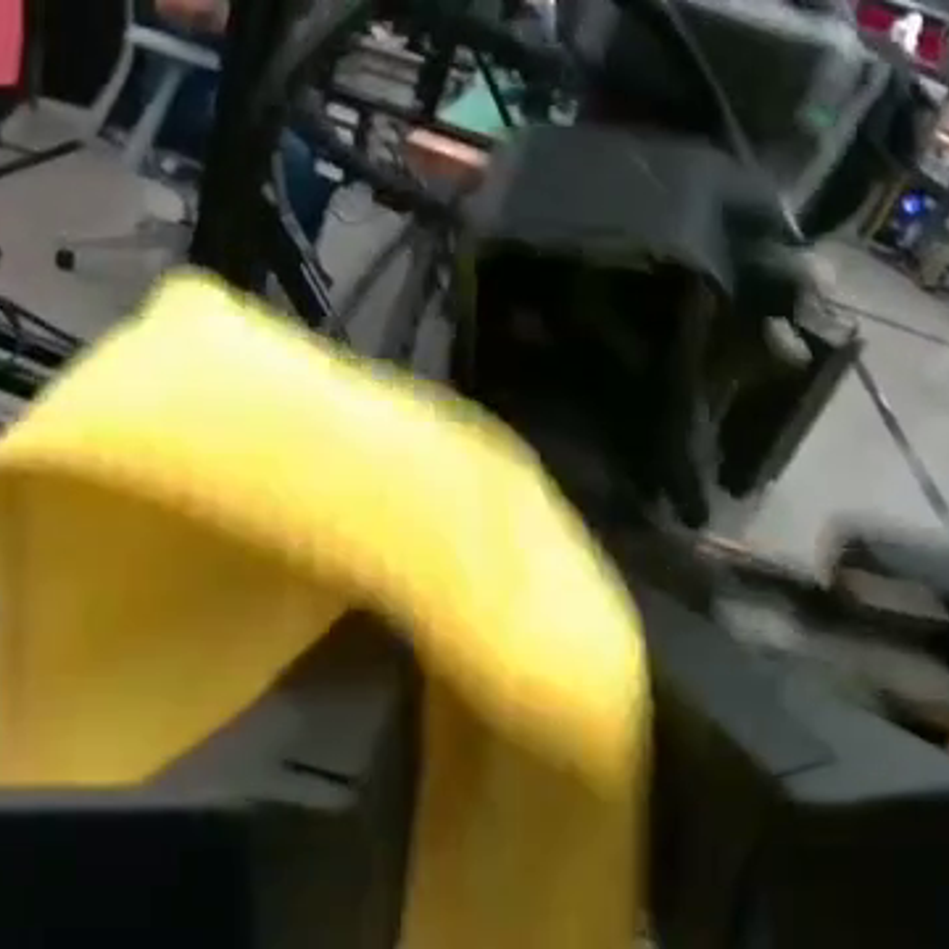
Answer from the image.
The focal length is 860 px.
Prompt: A vertical line starts at the photo's centre and slides sideways. To reach a side edge without ever crossing the yellow towel at pixel (241, 486), which way should it slide, right or left?
Response: Right

Prompt: Does the part of the yellow towel at pixel (241, 486) lie within pixel columns width / 2 to width?
Response: No

